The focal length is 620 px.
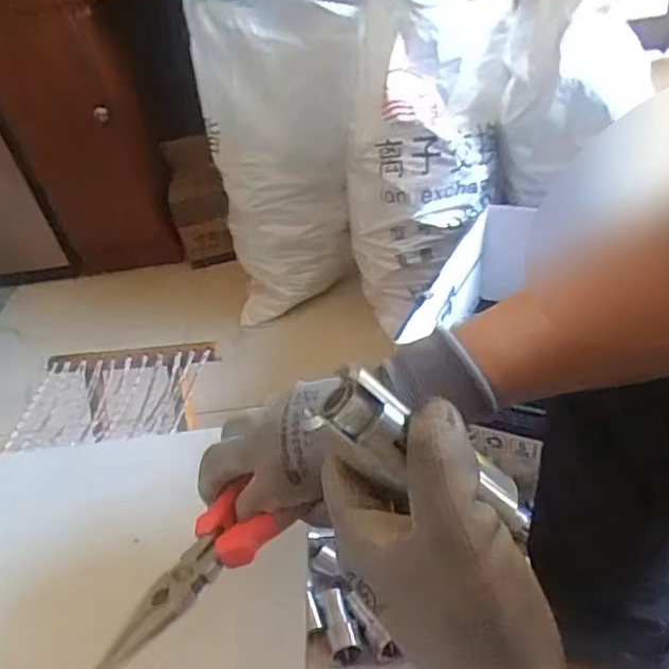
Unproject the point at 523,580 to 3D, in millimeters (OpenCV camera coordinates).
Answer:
(67, 88, 212)

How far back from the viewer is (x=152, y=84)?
1261 millimetres

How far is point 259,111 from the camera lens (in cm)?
113.6

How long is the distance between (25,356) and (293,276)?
75.9 centimetres

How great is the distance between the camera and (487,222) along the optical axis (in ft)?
3.470

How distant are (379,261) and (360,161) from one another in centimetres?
19.2

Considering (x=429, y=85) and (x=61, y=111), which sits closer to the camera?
(x=429, y=85)

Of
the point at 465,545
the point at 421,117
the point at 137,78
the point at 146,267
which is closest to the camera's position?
the point at 465,545

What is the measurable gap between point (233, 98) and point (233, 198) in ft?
0.599

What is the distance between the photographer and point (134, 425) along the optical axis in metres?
0.848

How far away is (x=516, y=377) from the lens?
36.5cm

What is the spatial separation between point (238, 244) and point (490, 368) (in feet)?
3.274

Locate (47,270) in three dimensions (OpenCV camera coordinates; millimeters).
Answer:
(-734, -155, 1604)

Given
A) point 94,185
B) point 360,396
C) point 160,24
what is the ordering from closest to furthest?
point 360,396 < point 160,24 < point 94,185

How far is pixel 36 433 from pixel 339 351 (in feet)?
2.454

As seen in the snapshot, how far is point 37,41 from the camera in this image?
3.799ft

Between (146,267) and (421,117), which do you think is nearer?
(421,117)

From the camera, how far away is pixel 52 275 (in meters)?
1.620

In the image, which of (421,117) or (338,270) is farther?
(338,270)

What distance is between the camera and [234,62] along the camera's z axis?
1.085m

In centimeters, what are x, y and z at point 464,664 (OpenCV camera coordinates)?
(4.4, 11.2, 19.8)

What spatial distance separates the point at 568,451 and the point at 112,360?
28.42 inches

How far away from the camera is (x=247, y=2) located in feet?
3.376
